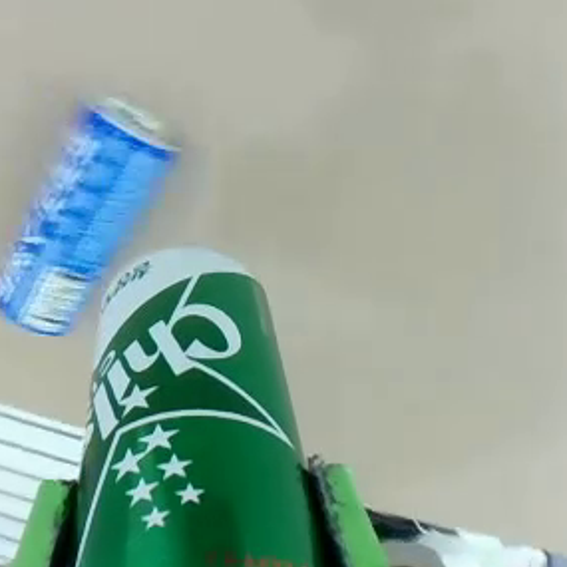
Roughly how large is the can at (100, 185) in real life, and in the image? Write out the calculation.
Actual size ≈ 13.8 cm
Endpoints: (29, 328), (139, 109)
Apparent size = √((139 − 29)² + (328 − 109)²) = 245 px
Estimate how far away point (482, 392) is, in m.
0.453
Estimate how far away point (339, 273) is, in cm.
42.5
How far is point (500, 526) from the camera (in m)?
0.497
